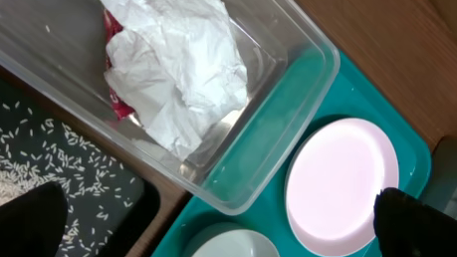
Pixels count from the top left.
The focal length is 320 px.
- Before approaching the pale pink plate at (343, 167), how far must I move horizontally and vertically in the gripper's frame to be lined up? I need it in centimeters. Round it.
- Right by 17 centimeters and down by 22 centimeters.
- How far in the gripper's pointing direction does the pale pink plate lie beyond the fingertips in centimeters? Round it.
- 28 centimeters.
